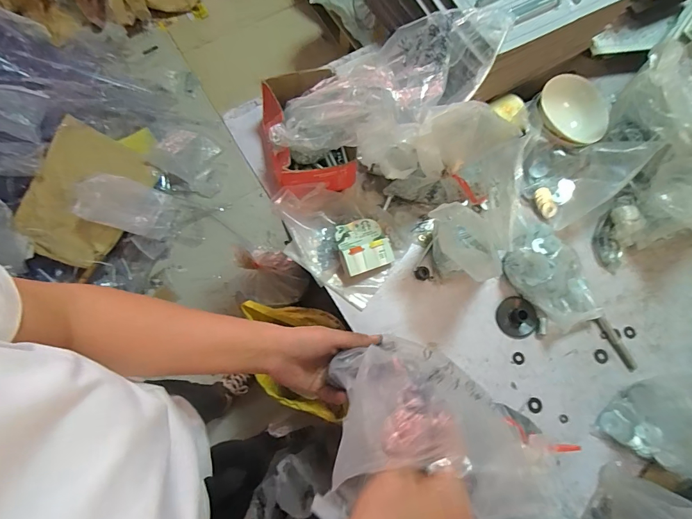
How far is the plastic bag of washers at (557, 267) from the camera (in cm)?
67.7
